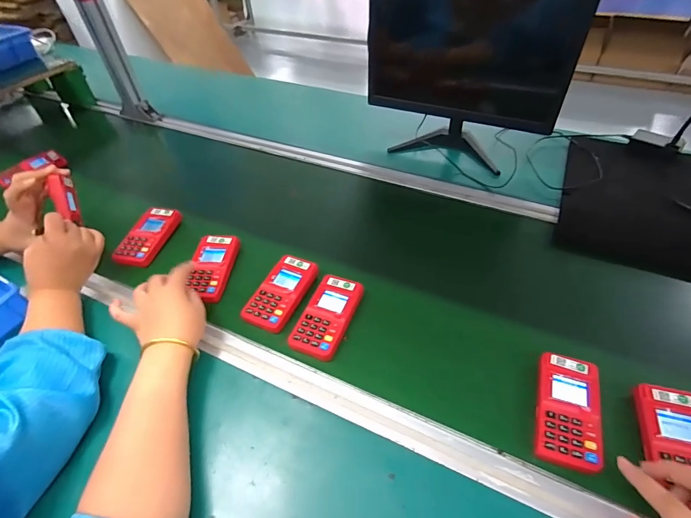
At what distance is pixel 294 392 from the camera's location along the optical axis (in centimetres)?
45.1

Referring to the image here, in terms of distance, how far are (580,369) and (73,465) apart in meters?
0.581

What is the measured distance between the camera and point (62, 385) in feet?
1.390

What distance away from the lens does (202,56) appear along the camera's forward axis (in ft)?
7.553

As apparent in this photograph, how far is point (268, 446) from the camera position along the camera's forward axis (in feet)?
1.367

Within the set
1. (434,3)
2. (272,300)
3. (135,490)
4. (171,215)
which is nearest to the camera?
(135,490)

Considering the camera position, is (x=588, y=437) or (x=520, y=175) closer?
(x=588, y=437)

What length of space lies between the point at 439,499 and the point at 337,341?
20.6 cm

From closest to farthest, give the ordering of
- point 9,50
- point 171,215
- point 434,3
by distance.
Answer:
1. point 171,215
2. point 9,50
3. point 434,3

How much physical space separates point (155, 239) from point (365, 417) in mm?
451

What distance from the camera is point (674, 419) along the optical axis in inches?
15.61

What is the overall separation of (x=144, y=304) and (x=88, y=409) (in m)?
0.129

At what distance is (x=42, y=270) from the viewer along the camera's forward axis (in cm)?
50.8

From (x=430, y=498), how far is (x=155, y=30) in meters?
2.529

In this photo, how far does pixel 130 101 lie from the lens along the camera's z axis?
921 millimetres

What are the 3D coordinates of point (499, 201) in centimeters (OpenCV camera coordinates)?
(28.1, -10.4, 68.7)

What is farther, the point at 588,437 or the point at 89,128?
the point at 89,128

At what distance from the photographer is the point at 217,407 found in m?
0.440

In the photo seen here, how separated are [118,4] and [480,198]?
2.048 m

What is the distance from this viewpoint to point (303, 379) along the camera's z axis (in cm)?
46.6

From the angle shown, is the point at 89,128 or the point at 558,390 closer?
the point at 558,390

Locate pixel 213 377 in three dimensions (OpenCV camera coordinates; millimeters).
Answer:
(-160, 145, 464)

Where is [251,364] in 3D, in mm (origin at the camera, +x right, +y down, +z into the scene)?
(-118, 134, 479)
